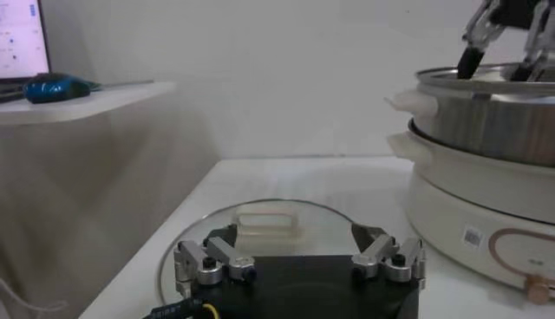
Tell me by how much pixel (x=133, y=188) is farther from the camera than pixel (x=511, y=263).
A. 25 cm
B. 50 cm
B

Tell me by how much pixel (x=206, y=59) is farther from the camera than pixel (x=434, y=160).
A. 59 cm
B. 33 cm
B

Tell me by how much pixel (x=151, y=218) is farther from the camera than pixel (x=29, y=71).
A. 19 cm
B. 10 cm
A

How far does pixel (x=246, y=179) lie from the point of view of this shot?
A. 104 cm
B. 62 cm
B

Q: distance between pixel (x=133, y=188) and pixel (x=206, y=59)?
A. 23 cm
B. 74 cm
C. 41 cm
C

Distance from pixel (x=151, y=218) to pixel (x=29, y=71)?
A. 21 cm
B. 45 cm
B

